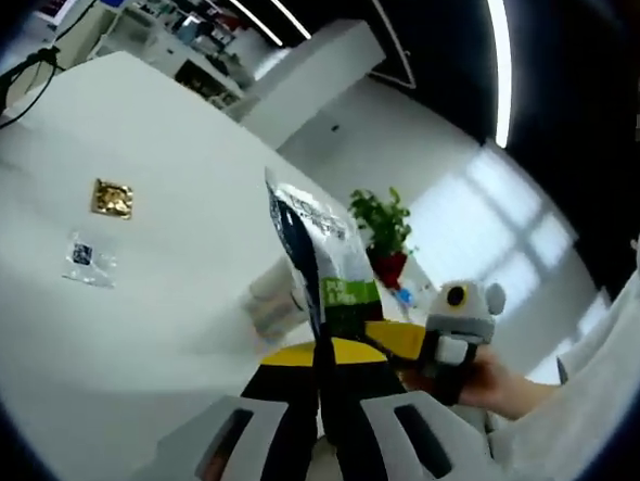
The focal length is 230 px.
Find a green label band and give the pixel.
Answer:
(354, 293)

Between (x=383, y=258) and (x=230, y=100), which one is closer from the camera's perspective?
(x=383, y=258)

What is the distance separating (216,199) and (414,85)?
11.897 feet

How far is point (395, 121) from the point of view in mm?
2873

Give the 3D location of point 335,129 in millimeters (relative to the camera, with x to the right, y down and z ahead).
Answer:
(253, -1745, 3339)

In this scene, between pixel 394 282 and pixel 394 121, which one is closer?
pixel 394 282

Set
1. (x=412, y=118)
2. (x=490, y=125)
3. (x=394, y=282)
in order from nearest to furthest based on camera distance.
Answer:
(x=394, y=282)
(x=490, y=125)
(x=412, y=118)

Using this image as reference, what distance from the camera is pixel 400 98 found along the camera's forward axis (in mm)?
2916

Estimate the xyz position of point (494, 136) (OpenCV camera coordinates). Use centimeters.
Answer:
(224.7, -131.4, 209.5)

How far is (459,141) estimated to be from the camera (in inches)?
92.85

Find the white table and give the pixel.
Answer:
(128,334)

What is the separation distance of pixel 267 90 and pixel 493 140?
9.670 feet

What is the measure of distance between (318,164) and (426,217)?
177.8cm

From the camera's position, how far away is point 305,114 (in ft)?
9.207

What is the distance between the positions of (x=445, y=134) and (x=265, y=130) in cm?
240.4

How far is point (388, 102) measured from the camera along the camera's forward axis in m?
2.999

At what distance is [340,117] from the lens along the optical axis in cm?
335.9

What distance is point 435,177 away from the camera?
2443mm

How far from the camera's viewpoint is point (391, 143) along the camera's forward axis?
2831 millimetres
